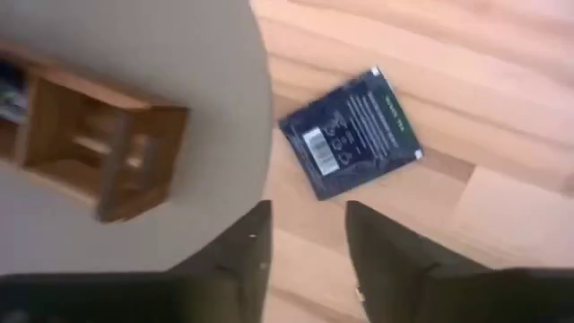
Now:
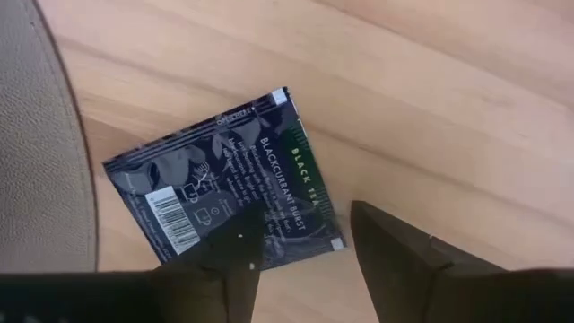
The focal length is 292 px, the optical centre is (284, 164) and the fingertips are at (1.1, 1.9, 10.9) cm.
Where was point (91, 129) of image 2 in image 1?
[274, 100]
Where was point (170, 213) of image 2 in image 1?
[318, 143]
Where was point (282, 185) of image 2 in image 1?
[382, 119]
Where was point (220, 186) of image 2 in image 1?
[346, 124]
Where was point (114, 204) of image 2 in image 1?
[281, 143]
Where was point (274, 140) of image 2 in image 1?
[375, 94]
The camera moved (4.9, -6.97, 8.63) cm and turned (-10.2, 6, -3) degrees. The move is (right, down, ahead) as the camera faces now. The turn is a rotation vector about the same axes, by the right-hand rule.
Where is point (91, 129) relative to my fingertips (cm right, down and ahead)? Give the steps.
Match in image 1: (274, 100)
Lens distortion: small
With the camera's turn undone = (274, 100) rotated by (10.2, -6, 3) degrees = (247, 40)
Shift in x = 247 - 91 = 156 px
Pixels from centre = 247 - 284 = -37 px
Depth = (focal length × move right - pixels from centre × move ahead) / shift = (292 × 4.9 - (-37) × 8.63) / 156 = (1430.8 - (-319.31)) / 156 = 1750.11 / 156 = 11.2 cm
Right of the camera = (x - centre x) × depth / focal length = (91 - 284) × 11.2 / 292 = -7.4 cm
Down from the camera = (y - centre y) × depth / focal length = (129 - 164) × 11.2 / 292 = -1.3 cm
From the fingertips = (right, down, depth) - fingertips = (-7.4, -1.3, 11.2) - (1.1, 1.9, 10.9) = (-8.5, -3.2, 0.3) cm
Between the fingers? no
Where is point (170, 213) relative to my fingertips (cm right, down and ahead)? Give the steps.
Match in image 1: (318, 143)
Lens distortion: small
With the camera's turn undone = (318, 143) rotated by (10.2, -6, 3) degrees = (290, 91)
Shift in y = 91 - 213 = -122 px
Pixels from centre = 91 - 164 = -73 px
Depth = (focal length × move down - pixels from centre × move ahead) / shift = (292 × (-6.97) - (-73) × 8.63) / (-122) = (-2035.24 - (-629.99)) / (-122) = -1405.25 / (-122) = 11.5 cm
Right of the camera = (x - centre x) × depth / focal length = (170 - 284) × 11.5 / 292 = -4.5 cm
Down from the camera = (y - centre y) × depth / focal length = (213 - 164) × 11.5 / 292 = 1.9 cm
From the fingertips = (right, down, depth) - fingertips = (-4.5, 1.9, 11.5) - (1.1, 1.9, 10.9) = (-5.6, 0.0, 0.6) cm
Between the fingers? no
